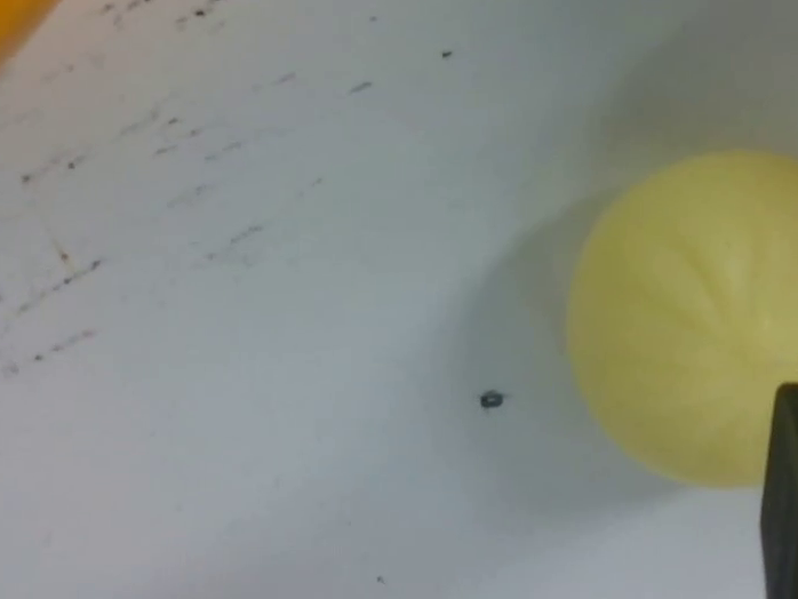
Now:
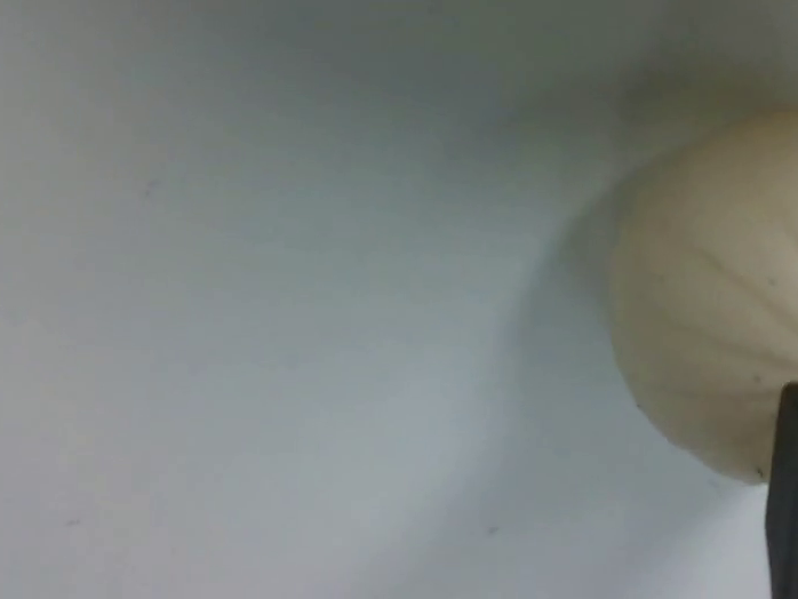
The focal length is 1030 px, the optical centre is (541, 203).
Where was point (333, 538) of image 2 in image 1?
out of view
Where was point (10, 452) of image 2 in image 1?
out of view
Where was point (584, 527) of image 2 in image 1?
out of view
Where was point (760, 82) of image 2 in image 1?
out of view
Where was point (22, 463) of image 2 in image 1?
out of view
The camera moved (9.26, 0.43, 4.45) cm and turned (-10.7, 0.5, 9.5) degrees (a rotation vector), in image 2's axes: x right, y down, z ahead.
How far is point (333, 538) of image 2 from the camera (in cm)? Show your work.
Same point in image 1: out of view, so can't triangulate
Estimated depth ≈ 16.5 cm
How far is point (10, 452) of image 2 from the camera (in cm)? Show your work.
Same point in image 1: out of view, so can't triangulate
Estimated depth ≈ 15.8 cm
